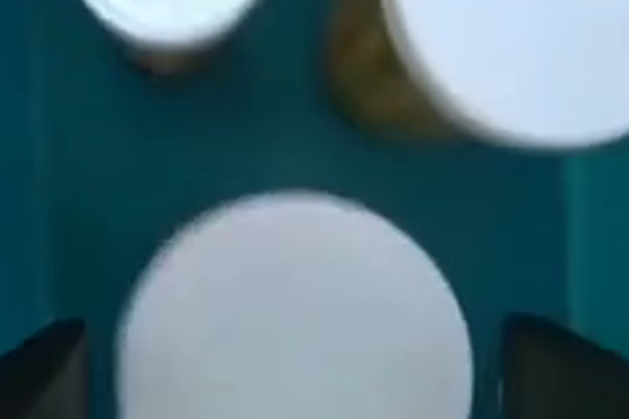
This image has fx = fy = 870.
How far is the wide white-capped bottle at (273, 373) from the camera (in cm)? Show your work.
Physical size ~ 4.6 cm
Edge pixels: (115, 373), (473, 373)
Size in pixels = 473 - 115 = 358 px
Distance from the camera = focal length * physical size / size in pixels = 870 * 4.6 / 358 = 11.2 cm
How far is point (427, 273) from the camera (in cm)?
11.1
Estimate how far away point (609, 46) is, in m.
0.113
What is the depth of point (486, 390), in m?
0.182
